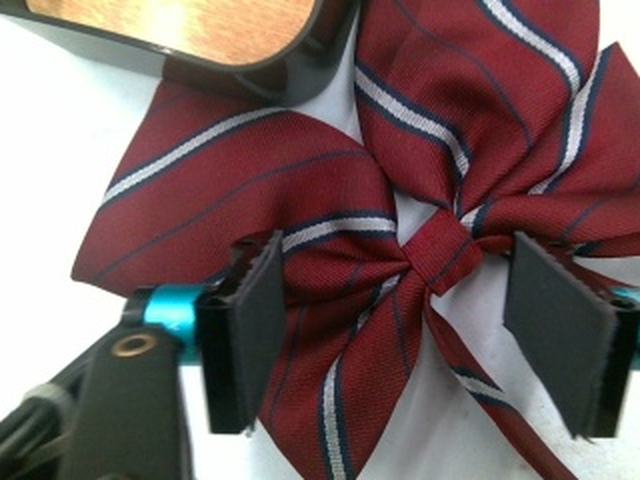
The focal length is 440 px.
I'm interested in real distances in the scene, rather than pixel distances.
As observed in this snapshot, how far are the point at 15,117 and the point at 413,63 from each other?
0.425 feet

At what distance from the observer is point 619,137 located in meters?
0.100

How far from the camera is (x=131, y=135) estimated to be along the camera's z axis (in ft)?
0.458

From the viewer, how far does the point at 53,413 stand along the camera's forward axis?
63 millimetres

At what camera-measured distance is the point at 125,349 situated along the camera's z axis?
0.064 meters

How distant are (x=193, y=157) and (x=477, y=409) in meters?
0.104

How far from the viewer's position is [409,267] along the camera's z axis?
105 mm

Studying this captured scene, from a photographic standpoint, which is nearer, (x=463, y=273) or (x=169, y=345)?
(x=169, y=345)

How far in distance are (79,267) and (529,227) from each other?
0.385ft

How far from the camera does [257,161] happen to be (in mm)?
115

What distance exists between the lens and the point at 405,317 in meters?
0.103

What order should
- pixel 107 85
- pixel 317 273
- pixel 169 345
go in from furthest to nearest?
1. pixel 107 85
2. pixel 317 273
3. pixel 169 345

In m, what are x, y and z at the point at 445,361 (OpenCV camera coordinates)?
(0.035, 0.033, 0.117)

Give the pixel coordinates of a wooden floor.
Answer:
(231, 61)

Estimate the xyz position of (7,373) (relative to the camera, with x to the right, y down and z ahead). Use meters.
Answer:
(-0.103, 0.044, 0.151)

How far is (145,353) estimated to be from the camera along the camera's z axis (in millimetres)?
63

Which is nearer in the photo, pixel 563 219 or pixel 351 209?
pixel 563 219

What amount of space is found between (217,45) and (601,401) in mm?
123
